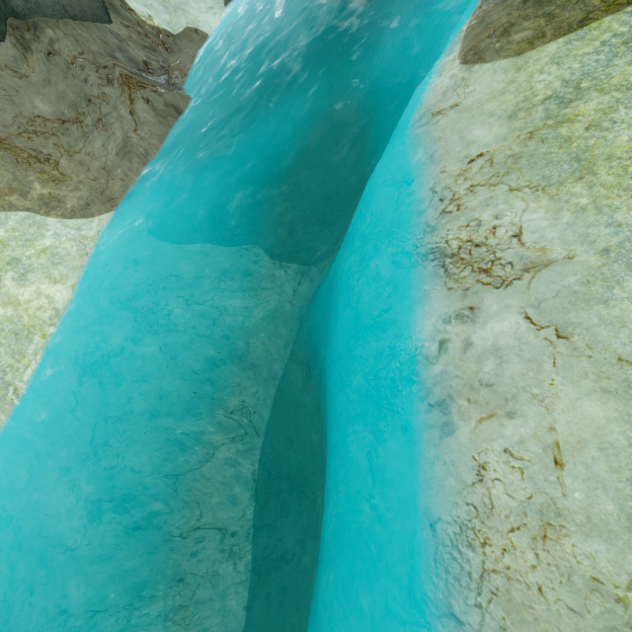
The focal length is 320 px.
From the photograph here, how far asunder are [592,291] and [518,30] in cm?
543

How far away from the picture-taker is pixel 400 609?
4051mm

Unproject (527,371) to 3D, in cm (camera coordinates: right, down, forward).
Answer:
(253, 67, 377)

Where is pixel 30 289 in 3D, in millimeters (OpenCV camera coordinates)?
(-10680, -978, 11805)

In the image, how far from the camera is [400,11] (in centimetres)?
1228

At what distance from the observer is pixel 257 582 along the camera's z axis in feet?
34.2

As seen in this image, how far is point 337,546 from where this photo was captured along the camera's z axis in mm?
5508

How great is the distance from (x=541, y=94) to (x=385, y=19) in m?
12.6

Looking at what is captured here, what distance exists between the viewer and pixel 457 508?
3.80 m

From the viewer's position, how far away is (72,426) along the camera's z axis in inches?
421

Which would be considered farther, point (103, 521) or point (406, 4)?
point (406, 4)

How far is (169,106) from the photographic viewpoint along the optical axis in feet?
43.2

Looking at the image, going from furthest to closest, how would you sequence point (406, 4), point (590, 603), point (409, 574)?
1. point (406, 4)
2. point (409, 574)
3. point (590, 603)

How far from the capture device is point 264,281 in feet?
43.9

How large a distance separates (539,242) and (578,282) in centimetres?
74

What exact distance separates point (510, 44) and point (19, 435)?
1680cm

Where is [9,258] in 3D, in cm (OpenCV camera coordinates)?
(-1178, -222, 1214)

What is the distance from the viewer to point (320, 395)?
994cm

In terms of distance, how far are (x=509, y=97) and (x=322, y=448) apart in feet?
32.0

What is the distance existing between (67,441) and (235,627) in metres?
8.08

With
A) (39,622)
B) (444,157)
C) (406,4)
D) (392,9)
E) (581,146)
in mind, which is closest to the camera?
(581,146)

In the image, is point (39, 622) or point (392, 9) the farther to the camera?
point (392, 9)

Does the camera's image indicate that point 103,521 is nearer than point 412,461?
No
